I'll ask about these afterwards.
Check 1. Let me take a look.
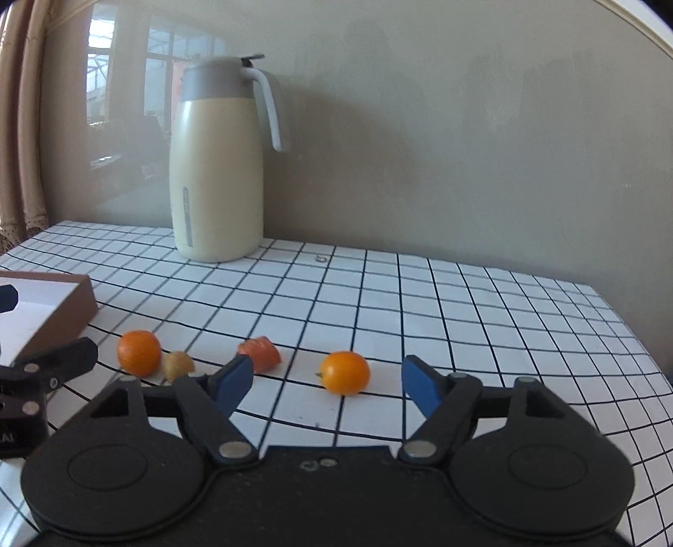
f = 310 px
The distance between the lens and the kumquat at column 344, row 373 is 214 millimetres.
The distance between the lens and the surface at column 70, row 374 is 108 millimetres.
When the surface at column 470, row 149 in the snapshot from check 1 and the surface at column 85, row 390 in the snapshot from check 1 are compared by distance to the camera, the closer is the surface at column 85, row 390 in the snapshot from check 1.
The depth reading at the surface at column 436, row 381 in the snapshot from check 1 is 96 millimetres.
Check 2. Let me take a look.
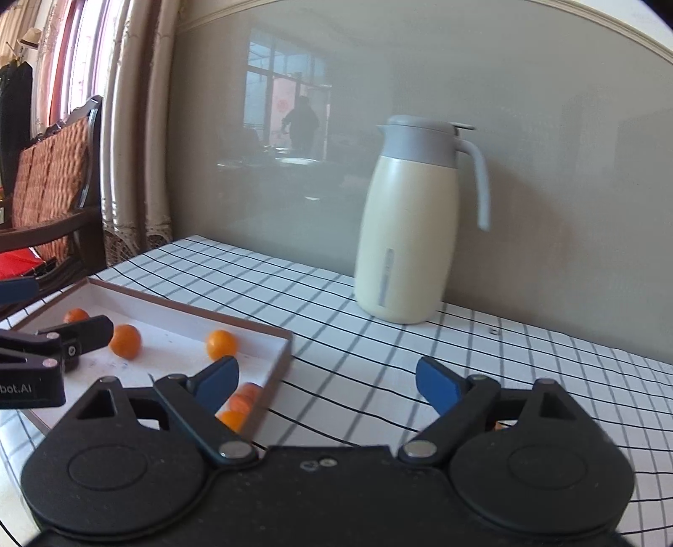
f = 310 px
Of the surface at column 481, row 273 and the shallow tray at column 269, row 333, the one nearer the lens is the shallow tray at column 269, row 333.
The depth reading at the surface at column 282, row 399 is 286 millimetres.
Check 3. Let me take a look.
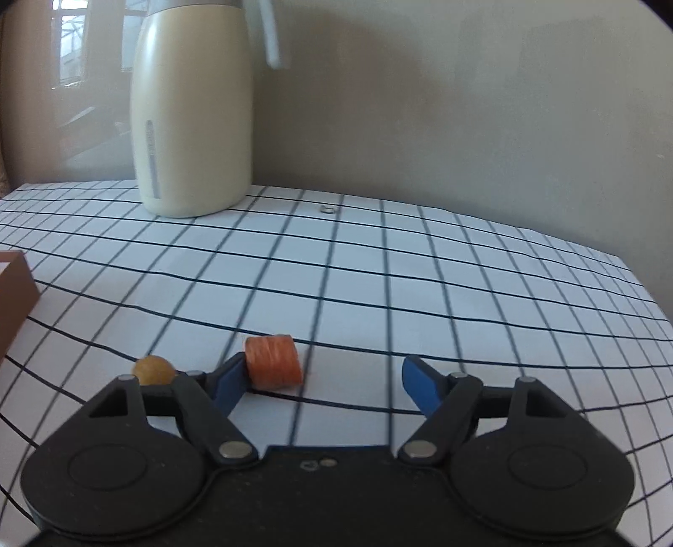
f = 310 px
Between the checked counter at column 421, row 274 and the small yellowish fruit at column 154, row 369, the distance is 206 millimetres.
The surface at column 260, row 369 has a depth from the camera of 129 millimetres.
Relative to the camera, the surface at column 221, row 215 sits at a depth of 299 millimetres.
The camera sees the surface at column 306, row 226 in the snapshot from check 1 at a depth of 490 millimetres.
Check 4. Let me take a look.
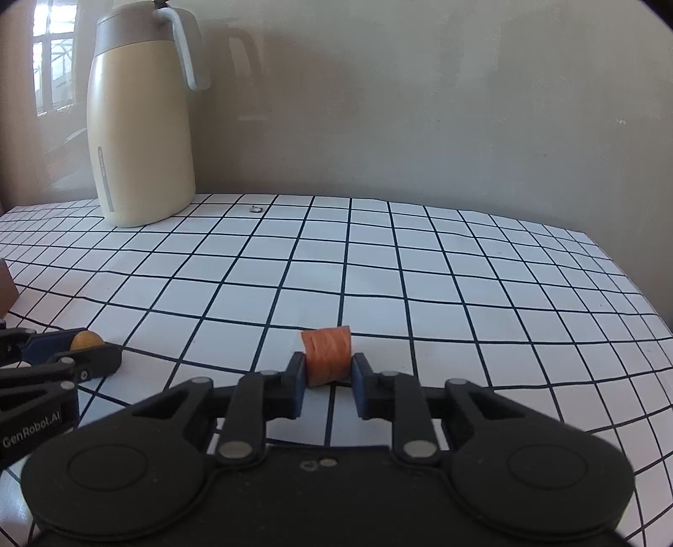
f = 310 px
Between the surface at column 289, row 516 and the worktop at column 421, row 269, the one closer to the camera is the surface at column 289, row 516.
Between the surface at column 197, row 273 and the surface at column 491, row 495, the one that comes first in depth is the surface at column 491, row 495.
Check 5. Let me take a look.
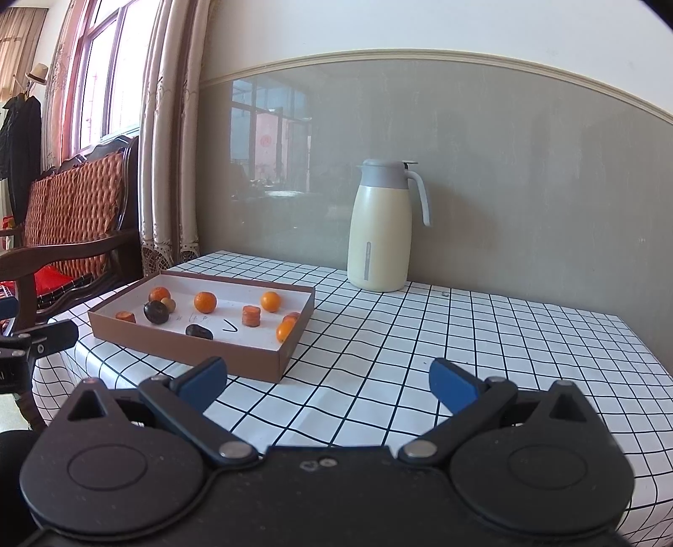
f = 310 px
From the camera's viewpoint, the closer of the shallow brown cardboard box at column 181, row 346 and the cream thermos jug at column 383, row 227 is the shallow brown cardboard box.
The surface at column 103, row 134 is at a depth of 1210 millimetres.
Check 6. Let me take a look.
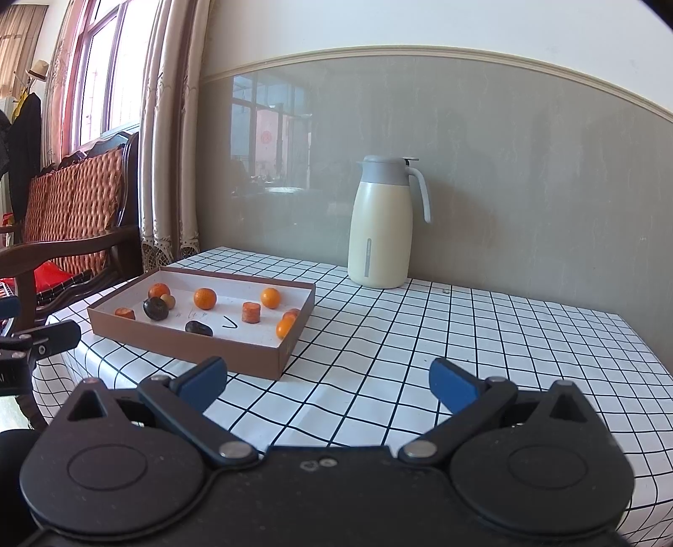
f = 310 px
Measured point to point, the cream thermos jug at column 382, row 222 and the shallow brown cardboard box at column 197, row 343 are 409 millimetres apart.
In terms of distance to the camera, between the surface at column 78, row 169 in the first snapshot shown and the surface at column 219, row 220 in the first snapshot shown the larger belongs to the surface at column 78, row 169 in the first snapshot shown.
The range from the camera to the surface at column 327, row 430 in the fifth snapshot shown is 288 millimetres.
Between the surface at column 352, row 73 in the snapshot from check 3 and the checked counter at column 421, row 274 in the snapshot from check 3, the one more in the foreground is the checked counter at column 421, row 274 in the snapshot from check 3.
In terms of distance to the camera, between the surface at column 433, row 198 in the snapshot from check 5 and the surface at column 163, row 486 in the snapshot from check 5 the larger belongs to the surface at column 433, row 198 in the snapshot from check 5.
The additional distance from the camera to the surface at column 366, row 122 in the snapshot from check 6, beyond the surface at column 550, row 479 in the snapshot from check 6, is 632 millimetres.
